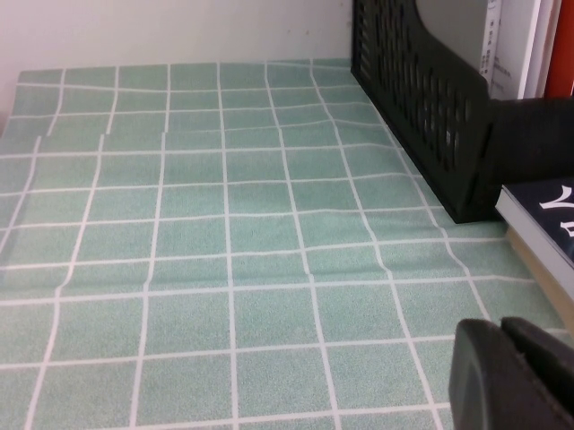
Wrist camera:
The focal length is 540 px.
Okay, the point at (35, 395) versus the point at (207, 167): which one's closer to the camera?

The point at (35, 395)

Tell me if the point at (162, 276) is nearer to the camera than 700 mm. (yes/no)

Yes

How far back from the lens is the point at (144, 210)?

394 mm

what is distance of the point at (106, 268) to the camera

346 mm

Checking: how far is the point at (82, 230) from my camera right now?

375 mm

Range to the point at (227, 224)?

382 mm

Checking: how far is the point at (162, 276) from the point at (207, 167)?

126 mm

